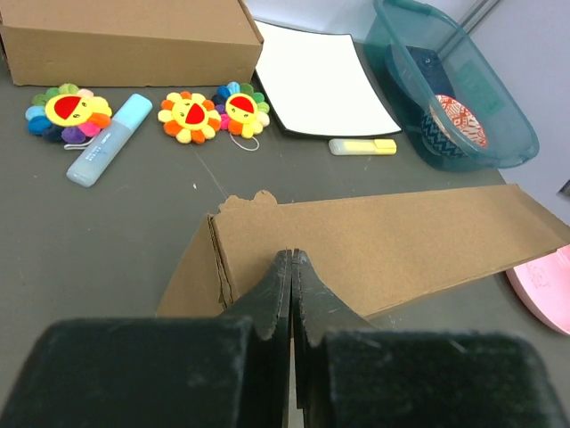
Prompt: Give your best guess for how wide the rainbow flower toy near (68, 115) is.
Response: 68 mm

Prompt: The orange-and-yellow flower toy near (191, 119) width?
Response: 67 mm

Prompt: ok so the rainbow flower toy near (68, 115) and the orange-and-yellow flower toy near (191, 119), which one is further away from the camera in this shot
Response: the orange-and-yellow flower toy

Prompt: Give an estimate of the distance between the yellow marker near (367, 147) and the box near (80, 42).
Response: 359 mm

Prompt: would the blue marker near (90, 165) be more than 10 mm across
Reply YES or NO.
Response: YES

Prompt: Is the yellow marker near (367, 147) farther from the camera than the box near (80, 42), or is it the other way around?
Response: the yellow marker

